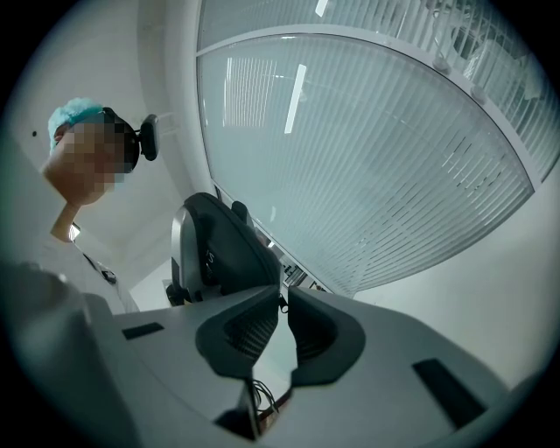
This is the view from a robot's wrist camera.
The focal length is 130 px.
**Please verify whether the lens is less than 8.2 inches from point (319, 123). Answer yes or no.**
No

**Guess how far point (242, 155) is from the lens. Measure in inches. Number only.**
27.9

**What's the depth to point (377, 268)? Measure in inches. Number only.**
19.0

**How distant is point (319, 123) from point (218, 171)? Measure in inches. Number only.**
39.3

**What's the distance to point (269, 158) from the camera position? Measure in inches. Number only.**
23.2

